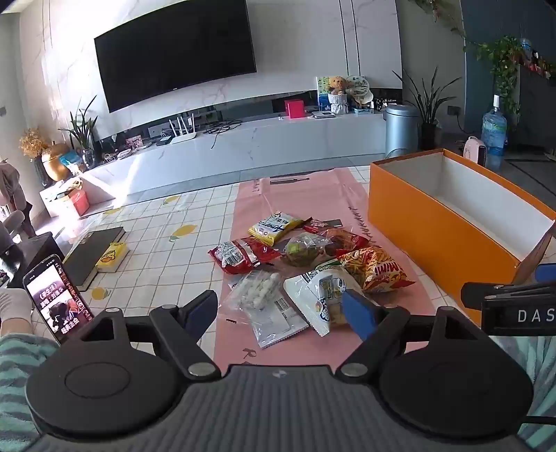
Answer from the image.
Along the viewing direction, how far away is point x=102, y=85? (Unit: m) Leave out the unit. 1.41
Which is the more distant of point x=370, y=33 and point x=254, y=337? point x=370, y=33
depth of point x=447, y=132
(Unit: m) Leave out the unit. 1.96
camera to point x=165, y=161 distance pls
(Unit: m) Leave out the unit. 1.71
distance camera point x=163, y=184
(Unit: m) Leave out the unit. 1.80
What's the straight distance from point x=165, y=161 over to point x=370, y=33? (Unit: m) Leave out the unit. 1.85
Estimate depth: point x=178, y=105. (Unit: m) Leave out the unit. 1.71
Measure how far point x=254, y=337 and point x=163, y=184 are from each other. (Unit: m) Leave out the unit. 1.79
